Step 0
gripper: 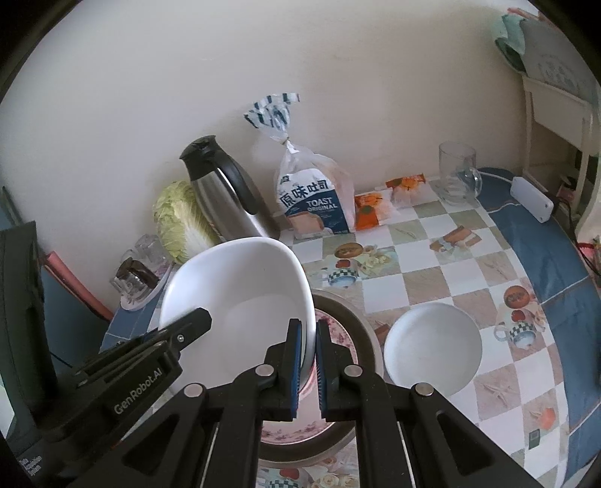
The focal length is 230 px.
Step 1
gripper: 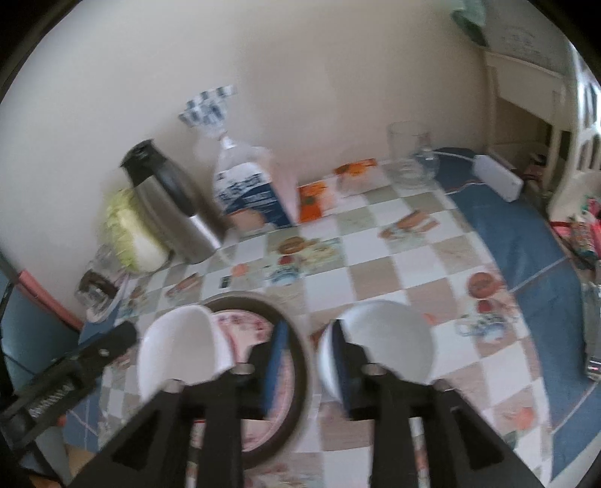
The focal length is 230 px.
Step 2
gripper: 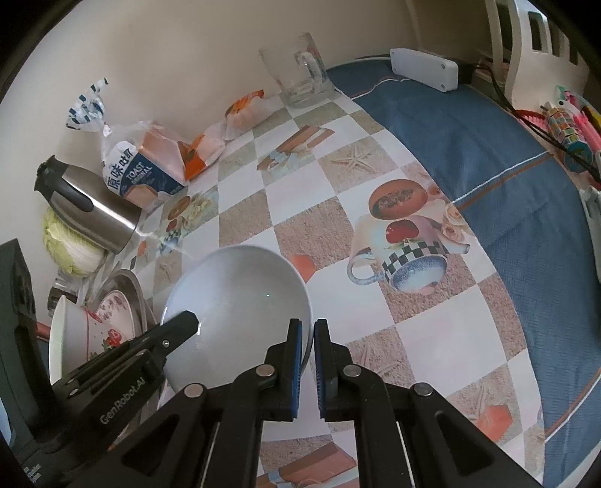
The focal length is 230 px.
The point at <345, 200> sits 0.198 m from the camera.
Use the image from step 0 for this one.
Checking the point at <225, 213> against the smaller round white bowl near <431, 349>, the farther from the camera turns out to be the point at <225, 213>.
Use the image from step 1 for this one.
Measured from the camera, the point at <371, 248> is 0.343 m away.
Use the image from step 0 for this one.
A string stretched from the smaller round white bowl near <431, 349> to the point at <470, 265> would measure 0.166 m.
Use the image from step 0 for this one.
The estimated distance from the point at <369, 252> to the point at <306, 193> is 0.153 m.
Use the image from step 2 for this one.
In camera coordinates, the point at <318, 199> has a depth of 0.211 m.
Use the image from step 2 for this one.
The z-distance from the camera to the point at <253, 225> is 0.231 m.
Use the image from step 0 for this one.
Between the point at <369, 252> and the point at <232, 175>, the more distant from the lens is the point at <369, 252>.
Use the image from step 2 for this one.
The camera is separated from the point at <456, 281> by 0.136 m.
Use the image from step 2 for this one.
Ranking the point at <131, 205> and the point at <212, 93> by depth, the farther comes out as the point at <131, 205>.
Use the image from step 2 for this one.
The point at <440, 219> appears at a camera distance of 0.158 m.
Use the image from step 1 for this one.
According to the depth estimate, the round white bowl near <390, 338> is 0.231 m from the camera.
